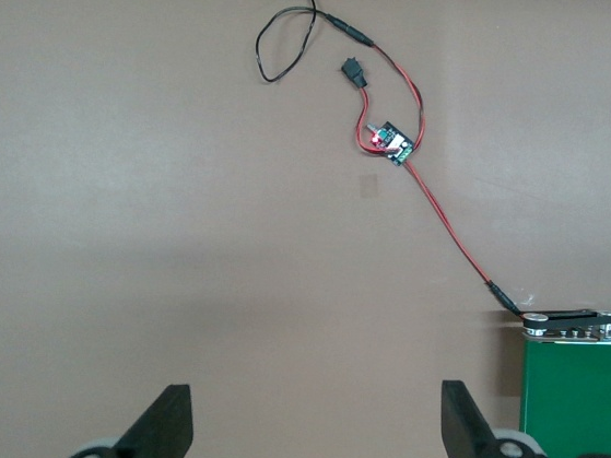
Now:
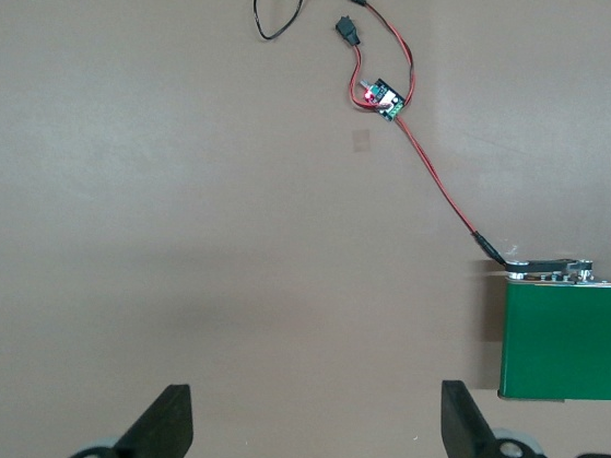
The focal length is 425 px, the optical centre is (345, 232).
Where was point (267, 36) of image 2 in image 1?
[269, 78]
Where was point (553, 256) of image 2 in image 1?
[572, 306]
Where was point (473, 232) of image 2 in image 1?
[487, 281]
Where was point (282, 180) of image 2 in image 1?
[285, 228]
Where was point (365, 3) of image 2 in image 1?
[372, 44]
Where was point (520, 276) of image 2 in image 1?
[539, 332]
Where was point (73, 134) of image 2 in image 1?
[68, 180]
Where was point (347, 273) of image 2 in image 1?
[353, 325]
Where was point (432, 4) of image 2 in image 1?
[442, 45]
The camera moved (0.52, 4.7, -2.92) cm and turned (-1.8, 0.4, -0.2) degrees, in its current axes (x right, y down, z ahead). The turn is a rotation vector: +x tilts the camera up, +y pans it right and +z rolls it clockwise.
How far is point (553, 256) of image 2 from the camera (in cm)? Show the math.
Same point in image 1: (572, 306)
Lens distortion: small
With the camera's turn undone = (572, 306) rotated by (1.8, -0.4, 0.2) degrees = (567, 293)
Disparity in y = 293 - 256 = 37 px
Pixels from centre = 293 - 232 = 61 px
Depth = (focal length * move down - pixels from centre * move ahead) / disparity = (425 * 4.7 - 61 * (-2.92)) / 37 = (1997.5 - (-178.12)) / 37 = 2175.62 / 37 = 58.8 cm
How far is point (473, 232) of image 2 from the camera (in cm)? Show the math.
Same point in image 1: (487, 281)
Lens distortion: small
With the camera's turn undone = (487, 281) rotated by (1.8, -0.4, 0.2) degrees = (483, 268)
Disparity in y = 268 - 232 = 36 px
Pixels from centre = 268 - 232 = 36 px
Depth = (focal length * move down - pixels from centre * move ahead) / disparity = (425 * 4.7 - 36 * (-2.92)) / 36 = (1997.5 - (-105.12)) / 36 = 2102.62 / 36 = 58.4 cm
